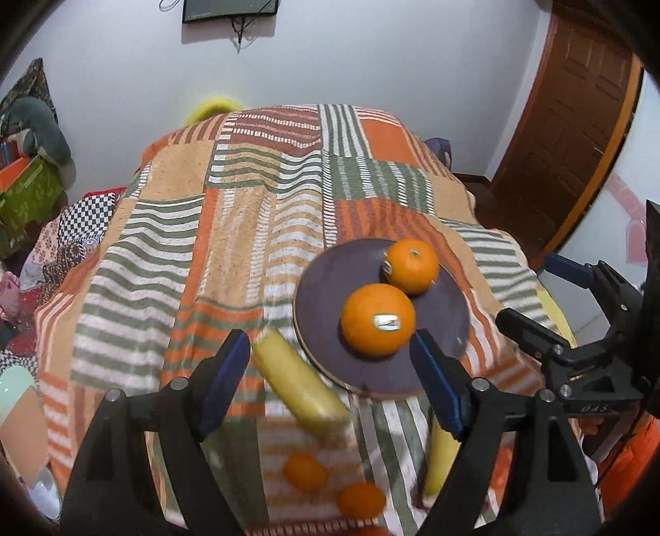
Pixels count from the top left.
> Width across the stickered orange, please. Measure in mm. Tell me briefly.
roughly 67 millimetres
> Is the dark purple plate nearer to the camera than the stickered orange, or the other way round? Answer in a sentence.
The closer one is the stickered orange.
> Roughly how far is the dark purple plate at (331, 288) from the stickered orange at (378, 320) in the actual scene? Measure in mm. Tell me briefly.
Looks like 77 millimetres.
